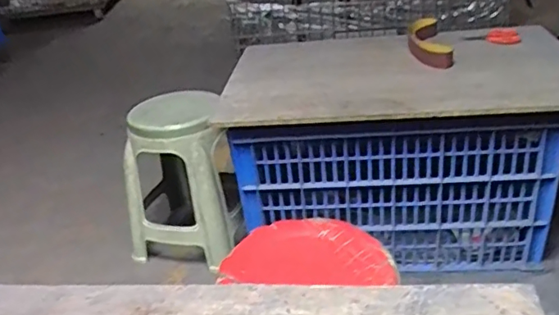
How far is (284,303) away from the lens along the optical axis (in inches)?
29.35

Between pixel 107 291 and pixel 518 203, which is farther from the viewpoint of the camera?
pixel 518 203

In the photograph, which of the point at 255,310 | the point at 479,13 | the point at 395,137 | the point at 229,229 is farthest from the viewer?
the point at 479,13

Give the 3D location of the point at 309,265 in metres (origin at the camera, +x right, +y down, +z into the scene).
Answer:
(0.057, 0.205, 1.036)

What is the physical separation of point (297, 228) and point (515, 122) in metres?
0.611

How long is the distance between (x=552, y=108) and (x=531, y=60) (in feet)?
0.881

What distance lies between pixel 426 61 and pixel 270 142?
1.734 feet

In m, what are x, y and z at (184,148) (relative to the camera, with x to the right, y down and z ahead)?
(-0.266, -0.026, 1.512)

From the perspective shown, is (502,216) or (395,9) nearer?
(502,216)

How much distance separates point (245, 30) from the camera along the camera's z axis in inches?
95.69

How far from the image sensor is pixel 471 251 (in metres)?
1.489

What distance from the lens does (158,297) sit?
0.782 meters

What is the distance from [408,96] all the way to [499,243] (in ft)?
1.563

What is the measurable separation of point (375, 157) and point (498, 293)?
690 mm

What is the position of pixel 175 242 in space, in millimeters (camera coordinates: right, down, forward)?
(-311, 255, 1632)

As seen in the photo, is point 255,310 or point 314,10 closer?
point 255,310

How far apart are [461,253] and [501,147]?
0.333 m

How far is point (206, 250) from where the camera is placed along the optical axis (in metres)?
1.616

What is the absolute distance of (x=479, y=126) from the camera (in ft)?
4.318

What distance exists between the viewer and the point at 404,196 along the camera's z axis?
1437mm

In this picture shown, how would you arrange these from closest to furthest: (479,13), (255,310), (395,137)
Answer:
(255,310)
(395,137)
(479,13)

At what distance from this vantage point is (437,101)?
4.376ft

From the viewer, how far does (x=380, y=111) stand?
4.219 feet
